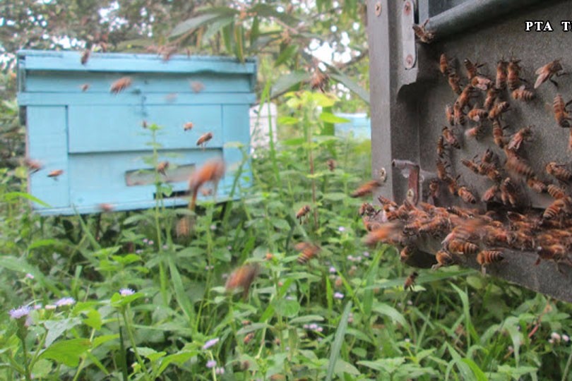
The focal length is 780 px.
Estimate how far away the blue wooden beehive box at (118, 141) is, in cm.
87.8
